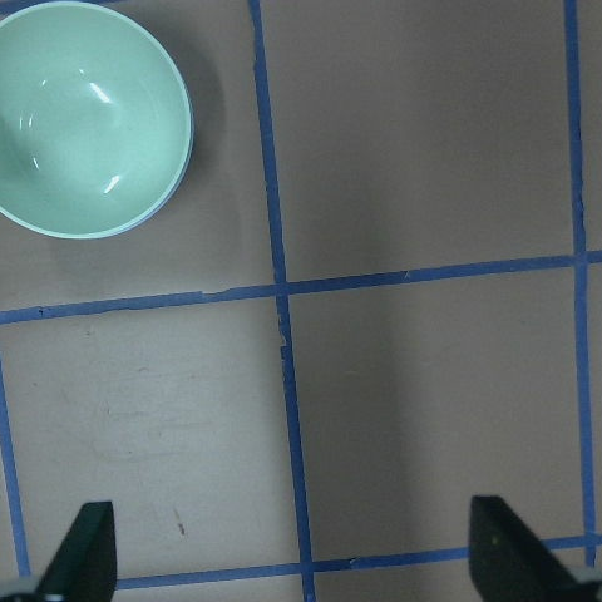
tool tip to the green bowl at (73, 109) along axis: 0.306 m
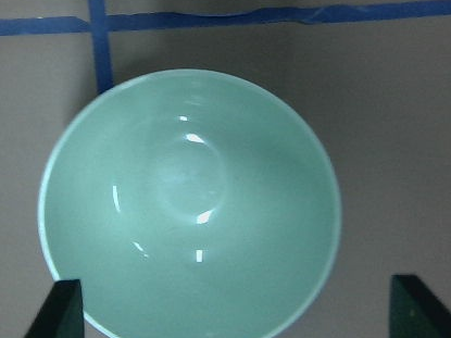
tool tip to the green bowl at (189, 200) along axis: 0.145 m
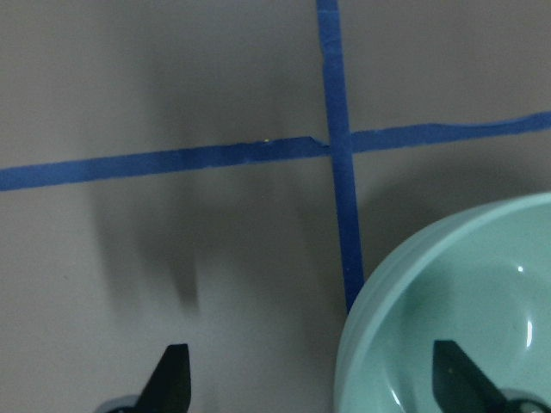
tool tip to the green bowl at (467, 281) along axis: 0.025 m
